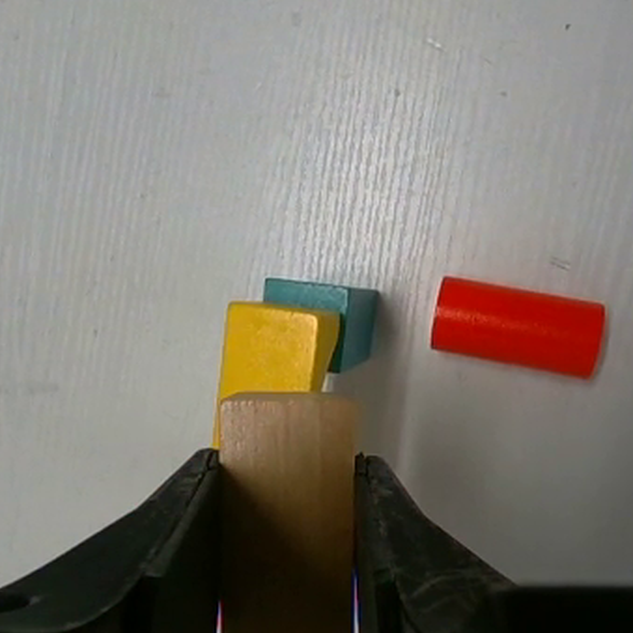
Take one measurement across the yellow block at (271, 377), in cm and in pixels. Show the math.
Real span ~ 2.6 cm
Edge pixels: (219, 371), (321, 384)
Span in pixels = sqrt((321 - 219)**2 + (384 - 371)**2) = 103 px
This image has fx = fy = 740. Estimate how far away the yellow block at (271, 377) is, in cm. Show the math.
Distance = focal length * real span / span in pixels = 740 * 2.6 / 103 = 18.7 cm
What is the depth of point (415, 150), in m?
0.245
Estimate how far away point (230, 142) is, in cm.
25.9
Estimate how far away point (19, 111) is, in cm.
27.7
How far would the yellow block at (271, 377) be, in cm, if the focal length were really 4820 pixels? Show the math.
Distance = focal length * real span / span in pixels = 4820 * 2.6 / 103 = 121.7 cm
